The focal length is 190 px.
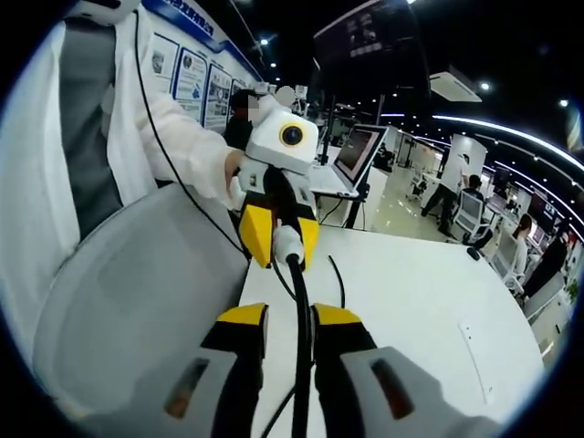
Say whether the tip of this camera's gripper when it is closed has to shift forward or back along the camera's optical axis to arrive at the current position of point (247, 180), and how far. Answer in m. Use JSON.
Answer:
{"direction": "forward", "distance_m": 0.051}

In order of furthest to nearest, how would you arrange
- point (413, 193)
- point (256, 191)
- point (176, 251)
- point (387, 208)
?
point (413, 193)
point (387, 208)
point (176, 251)
point (256, 191)

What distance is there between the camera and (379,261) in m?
0.539

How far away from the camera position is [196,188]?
287mm

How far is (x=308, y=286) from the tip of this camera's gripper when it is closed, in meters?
0.311

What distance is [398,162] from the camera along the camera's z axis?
15.750 ft

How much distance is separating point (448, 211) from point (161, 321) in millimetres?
3735

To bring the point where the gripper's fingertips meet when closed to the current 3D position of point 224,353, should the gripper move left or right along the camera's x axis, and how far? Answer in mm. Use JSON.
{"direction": "left", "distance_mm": 30}

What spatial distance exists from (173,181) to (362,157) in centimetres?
55.0

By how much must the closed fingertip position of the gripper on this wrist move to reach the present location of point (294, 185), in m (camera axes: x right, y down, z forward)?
(-0.001, -0.097, 0.075)

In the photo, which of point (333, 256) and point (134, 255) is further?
point (333, 256)

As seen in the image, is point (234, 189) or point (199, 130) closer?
point (234, 189)

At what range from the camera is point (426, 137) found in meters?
4.214

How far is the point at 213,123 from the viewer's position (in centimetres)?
221.3

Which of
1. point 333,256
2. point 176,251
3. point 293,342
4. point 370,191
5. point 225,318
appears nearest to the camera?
point 225,318

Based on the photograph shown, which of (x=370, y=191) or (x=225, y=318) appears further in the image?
(x=370, y=191)

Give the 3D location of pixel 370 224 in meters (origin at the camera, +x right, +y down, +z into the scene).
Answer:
(0.928, 0.054, 2.149)

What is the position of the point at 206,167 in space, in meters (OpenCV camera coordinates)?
(-0.124, -0.076, 0.254)

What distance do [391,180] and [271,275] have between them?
5.096m

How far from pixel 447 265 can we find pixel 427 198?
10.794 ft

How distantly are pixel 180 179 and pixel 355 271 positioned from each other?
463 mm

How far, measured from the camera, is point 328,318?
0.290 ft

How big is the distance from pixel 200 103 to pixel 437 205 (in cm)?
410.4

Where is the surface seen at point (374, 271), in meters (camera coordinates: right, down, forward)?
(0.235, 0.148, 0.496)

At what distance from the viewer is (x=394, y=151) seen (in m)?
4.694

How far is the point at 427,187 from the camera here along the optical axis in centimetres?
309.2

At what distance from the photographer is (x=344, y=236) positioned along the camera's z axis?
2.100 ft
